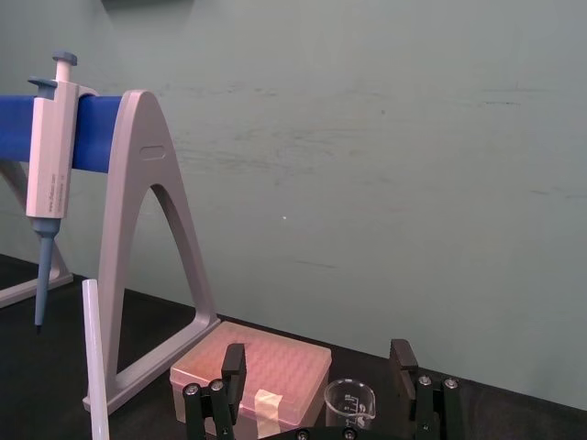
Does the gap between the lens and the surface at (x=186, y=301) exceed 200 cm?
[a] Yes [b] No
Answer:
b
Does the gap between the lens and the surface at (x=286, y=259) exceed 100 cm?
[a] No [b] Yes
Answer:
a
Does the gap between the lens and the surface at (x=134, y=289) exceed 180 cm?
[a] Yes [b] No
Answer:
b
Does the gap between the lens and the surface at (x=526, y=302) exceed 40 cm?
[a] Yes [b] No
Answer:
a
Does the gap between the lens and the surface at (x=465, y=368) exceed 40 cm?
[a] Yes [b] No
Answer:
a
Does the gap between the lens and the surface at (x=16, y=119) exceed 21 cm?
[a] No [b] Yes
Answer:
b
